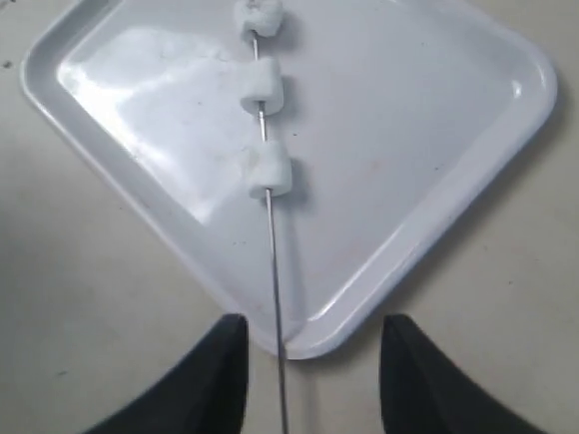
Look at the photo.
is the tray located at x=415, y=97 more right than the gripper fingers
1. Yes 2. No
1
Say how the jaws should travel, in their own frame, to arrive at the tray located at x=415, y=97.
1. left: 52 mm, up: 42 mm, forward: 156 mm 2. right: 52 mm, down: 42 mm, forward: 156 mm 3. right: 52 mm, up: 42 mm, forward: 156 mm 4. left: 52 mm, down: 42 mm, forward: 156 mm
3
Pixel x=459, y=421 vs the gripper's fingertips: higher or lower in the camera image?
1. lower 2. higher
1
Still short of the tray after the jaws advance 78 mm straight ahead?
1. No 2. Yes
2
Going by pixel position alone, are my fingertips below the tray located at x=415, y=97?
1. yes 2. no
1
